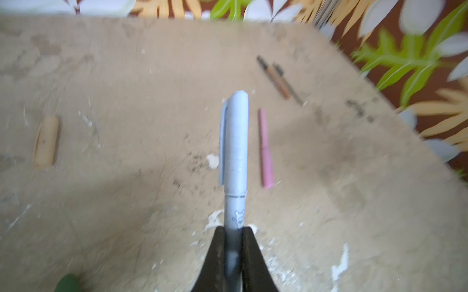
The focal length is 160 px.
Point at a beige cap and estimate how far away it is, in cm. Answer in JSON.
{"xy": [45, 141], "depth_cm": 18.4}
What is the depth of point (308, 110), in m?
0.348
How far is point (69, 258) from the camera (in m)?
0.150
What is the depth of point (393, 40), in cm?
48.0
